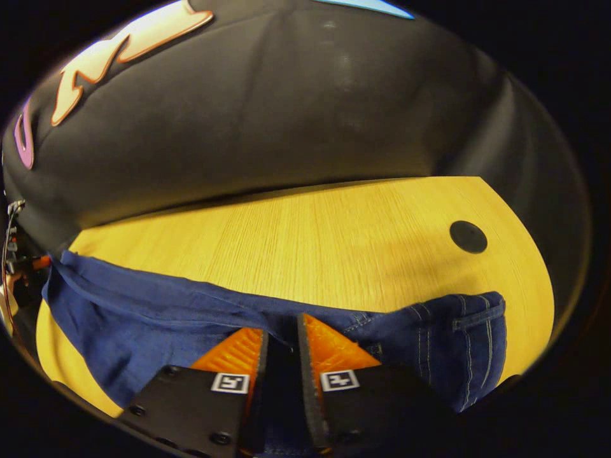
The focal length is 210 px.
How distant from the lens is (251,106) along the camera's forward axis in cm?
19.7

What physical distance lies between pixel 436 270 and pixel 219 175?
0.307 metres

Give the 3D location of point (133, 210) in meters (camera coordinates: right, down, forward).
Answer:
(-0.339, -0.046, 0.302)

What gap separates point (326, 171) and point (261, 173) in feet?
0.299

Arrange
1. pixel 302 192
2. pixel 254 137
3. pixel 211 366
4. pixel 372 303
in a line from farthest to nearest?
pixel 302 192 > pixel 254 137 > pixel 372 303 > pixel 211 366

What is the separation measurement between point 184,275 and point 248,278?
3.59 inches

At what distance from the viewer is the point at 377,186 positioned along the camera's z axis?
303 mm

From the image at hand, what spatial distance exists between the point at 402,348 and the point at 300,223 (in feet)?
0.656

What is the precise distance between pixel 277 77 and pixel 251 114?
63 mm

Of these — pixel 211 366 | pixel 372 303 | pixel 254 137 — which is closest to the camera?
pixel 211 366

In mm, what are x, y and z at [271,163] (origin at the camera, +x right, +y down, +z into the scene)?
(-44, -101, 263)

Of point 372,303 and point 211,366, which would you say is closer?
point 211,366

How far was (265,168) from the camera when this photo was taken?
0.269m

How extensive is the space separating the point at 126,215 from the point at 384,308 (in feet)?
1.577

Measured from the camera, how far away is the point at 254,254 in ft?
0.762

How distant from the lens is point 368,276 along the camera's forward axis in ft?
0.626

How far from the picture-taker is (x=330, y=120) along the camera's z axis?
0.724 feet

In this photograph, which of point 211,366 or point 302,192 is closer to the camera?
point 211,366

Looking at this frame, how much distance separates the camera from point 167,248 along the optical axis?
0.263 metres

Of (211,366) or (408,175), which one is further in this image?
(408,175)

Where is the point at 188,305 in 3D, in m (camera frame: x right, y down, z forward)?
(-0.112, 0.085, 0.164)

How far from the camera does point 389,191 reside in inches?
11.34

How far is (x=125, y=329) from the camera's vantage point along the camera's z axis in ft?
0.430
